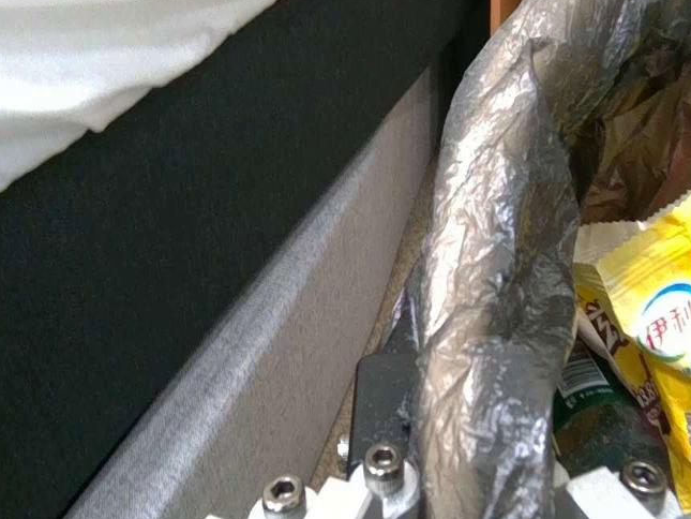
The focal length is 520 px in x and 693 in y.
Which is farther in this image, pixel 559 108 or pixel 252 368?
pixel 252 368

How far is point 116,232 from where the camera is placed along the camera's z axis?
35.5cm

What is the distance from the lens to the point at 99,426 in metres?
0.383

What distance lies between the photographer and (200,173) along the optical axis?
0.409m

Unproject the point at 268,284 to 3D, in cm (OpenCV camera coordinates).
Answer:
(-7.6, 2.0, 53.3)

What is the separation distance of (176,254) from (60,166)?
0.358ft

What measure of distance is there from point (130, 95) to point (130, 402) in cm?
17.4

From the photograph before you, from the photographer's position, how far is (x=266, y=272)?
0.531m

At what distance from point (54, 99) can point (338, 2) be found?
28.3cm

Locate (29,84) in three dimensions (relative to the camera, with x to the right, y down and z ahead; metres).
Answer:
(-0.157, -0.065, 0.277)

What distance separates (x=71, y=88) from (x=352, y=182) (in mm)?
376

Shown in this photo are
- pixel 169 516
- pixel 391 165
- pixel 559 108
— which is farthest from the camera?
pixel 391 165

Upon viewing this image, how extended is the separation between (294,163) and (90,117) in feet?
0.742

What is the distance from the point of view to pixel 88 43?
11.81 inches

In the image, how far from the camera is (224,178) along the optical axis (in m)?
0.434

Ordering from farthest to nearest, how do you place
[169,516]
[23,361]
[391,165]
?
[391,165], [169,516], [23,361]

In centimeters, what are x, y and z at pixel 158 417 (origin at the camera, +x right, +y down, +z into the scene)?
(-15.4, 9.8, 44.0)

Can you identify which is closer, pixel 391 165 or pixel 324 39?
pixel 324 39

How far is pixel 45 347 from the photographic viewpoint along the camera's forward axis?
330 millimetres

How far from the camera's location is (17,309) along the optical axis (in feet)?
1.015

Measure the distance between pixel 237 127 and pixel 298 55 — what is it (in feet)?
0.274

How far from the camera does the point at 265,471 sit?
0.547 m

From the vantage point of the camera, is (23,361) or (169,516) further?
(169,516)
